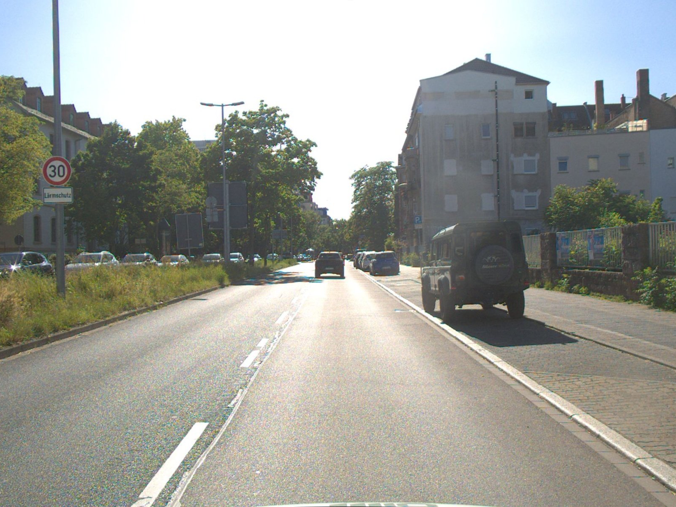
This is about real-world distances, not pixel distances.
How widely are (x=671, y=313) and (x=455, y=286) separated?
14.4ft

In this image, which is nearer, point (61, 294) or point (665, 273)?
point (61, 294)

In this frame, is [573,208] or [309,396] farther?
[573,208]

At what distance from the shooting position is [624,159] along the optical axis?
232 feet

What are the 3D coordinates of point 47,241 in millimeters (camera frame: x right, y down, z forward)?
(-27156, -1066, 64074)

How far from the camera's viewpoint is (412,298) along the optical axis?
73.8 ft

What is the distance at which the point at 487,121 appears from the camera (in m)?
72.7

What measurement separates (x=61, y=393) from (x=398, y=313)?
10.7m

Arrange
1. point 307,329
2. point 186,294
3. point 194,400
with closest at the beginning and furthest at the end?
point 194,400 → point 307,329 → point 186,294

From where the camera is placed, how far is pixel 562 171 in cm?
7222

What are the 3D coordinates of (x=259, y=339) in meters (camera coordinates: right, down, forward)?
(-1.35, 1.42, 11.80)

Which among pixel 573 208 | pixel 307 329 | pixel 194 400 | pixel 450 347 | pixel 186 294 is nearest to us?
pixel 194 400

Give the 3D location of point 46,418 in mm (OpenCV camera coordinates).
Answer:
(-2716, 1460, 6403)

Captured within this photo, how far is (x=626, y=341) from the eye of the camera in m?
10.5

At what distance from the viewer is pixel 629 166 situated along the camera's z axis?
232 feet

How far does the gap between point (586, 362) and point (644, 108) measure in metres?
73.2

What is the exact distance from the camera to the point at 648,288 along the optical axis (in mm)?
15912

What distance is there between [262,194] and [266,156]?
203 inches

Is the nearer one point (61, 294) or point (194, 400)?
point (194, 400)

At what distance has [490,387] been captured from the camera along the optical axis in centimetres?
775

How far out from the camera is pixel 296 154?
48.8 metres

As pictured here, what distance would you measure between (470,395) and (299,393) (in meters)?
1.84

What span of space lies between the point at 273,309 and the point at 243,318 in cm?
252
